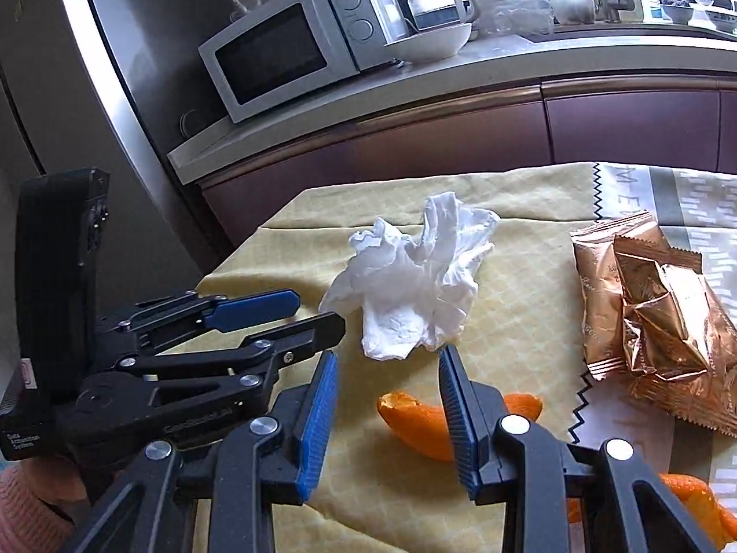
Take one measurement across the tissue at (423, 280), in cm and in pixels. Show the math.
Physical span ~ 7.4 cm
Endpoints: (351, 248), (472, 303)
Span in the image = sqrt((472 - 351)**2 + (303 - 248)**2) = 133 px
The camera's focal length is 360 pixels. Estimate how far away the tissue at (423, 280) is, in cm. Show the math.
Distance from the camera = focal length * physical span / span in the image = 360 * 7.4 / 133 = 20.0 cm
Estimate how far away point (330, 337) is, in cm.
17.7
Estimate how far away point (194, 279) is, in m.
0.785
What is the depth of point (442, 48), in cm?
56.7
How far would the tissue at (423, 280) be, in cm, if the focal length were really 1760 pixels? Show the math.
Distance from the camera = focal length * physical span / span in the image = 1760 * 7.4 / 133 = 97.9 cm
